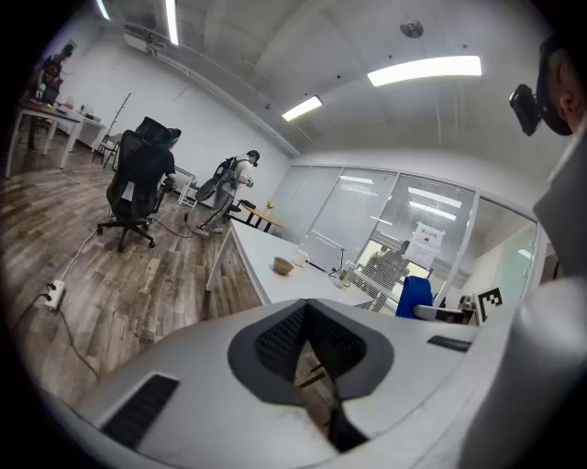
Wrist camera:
Q1. In this picture, how far from the camera is pixel <350, 232> (metres)? Reply in plain English.
A1. In this image, the depth of pixel <350, 232> is roughly 2.04 meters.

Q2. Work out whether pixel <275, 174> or the bowl is the more distant one. Reply in plain English.
A2. Given pixel <275, 174> and the bowl, the farther one from the lens is pixel <275, 174>.

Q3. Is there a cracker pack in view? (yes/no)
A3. No.

